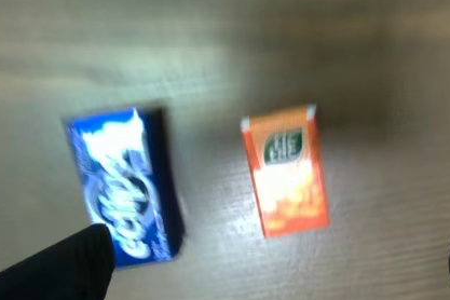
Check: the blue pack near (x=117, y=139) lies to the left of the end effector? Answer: yes
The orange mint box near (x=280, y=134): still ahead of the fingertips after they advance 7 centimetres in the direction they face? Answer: yes
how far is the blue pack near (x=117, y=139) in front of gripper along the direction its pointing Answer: 7.7 centimetres
